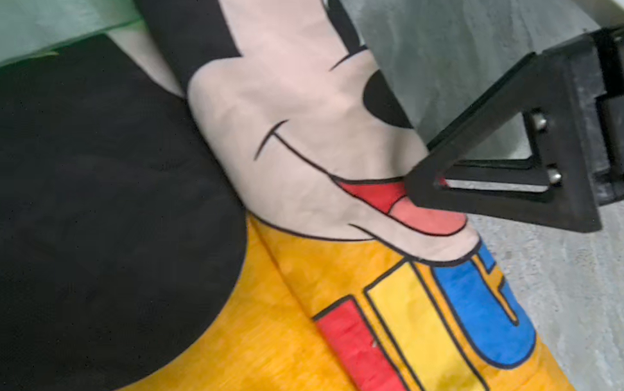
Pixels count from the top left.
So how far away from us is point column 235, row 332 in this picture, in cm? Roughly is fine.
19 cm
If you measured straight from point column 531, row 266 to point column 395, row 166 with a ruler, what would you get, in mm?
119 mm
